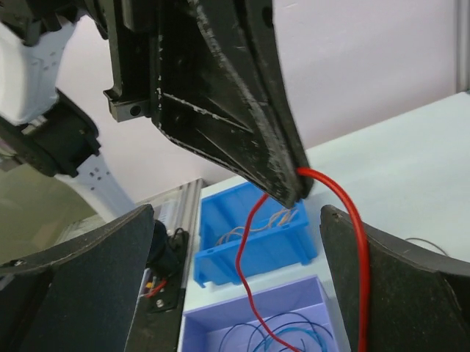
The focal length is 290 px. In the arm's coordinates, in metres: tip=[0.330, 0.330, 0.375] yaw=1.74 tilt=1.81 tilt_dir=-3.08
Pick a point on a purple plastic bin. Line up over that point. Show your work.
Purple plastic bin: at (304, 297)
Going straight down, the gripper lands: below the picture
Gap right in the picture: about -0.021 m
Gap up in the picture: about 0.136 m
Picture right, in the arm's axes = (cos(yaw), sin(yaw)) = (cos(1.74), sin(1.74)) = (-0.168, 0.986)
Picture up, in the arm's axes = (-sin(yaw), cos(yaw)) = (-0.986, -0.168)
Move = gap right * picture right + gap up * picture up = -0.021 * (-0.168, 0.986) + 0.136 * (-0.986, -0.168) = (-0.131, -0.044) m
New position = tip + move = (0.330, 0.330) + (-0.131, -0.044) = (0.199, 0.286) m
Length of the move = sqrt((-0.131)^2 + (-0.044)^2) = 0.138 m
Lined up to begin with (within 0.02 m)? 0.138 >= 0.02, so no
